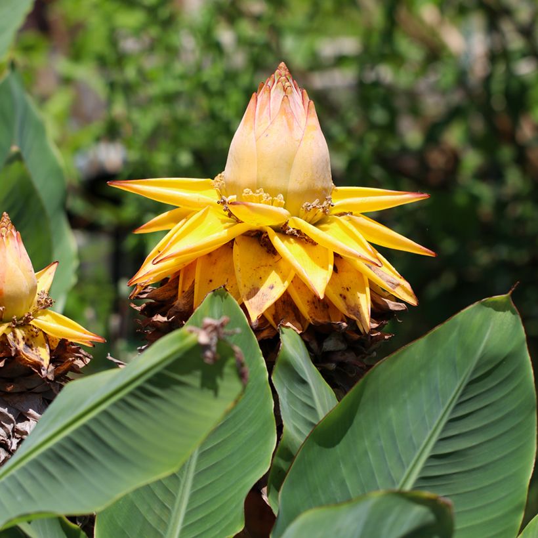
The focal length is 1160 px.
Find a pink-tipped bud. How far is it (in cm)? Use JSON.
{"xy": [279, 145], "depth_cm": 62.3}
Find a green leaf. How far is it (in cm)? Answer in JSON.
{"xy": [296, 404], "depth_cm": 60.9}
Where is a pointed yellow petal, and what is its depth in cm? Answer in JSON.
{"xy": [172, 191], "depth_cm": 64.0}
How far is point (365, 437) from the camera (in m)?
0.587
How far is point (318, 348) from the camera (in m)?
0.625
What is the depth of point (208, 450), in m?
0.611
